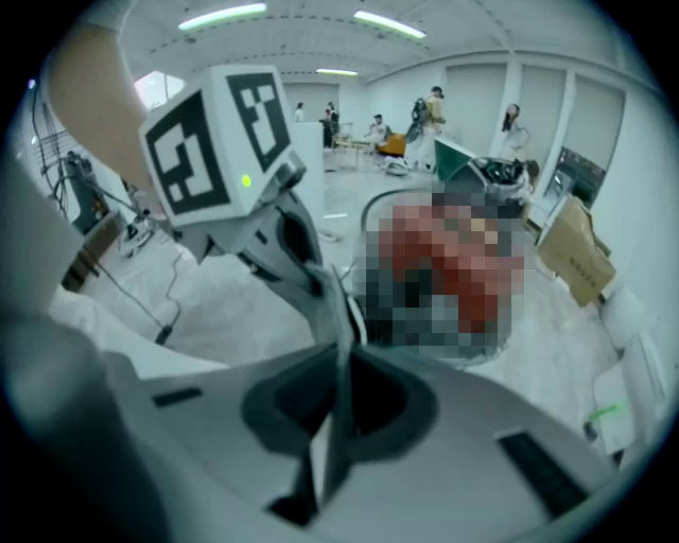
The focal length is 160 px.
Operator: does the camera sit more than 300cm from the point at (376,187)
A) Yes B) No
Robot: B
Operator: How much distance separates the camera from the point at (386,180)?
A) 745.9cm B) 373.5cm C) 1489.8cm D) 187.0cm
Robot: D
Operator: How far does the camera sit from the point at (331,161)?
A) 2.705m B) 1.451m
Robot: A
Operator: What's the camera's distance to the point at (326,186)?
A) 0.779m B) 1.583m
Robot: B
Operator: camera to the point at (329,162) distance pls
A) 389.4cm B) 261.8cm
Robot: B
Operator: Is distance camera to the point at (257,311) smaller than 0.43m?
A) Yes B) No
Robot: B
